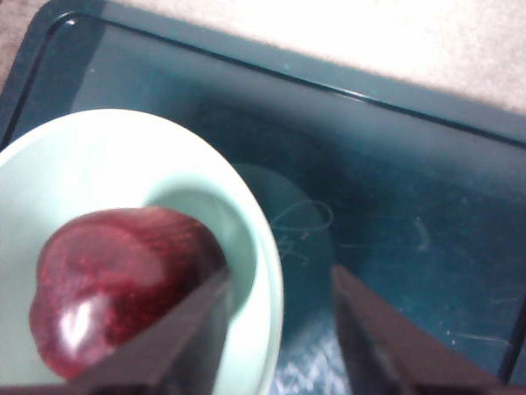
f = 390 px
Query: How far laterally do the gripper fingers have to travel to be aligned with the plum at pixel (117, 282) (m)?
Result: left 0.05m
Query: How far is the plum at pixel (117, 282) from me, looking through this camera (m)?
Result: about 0.11m
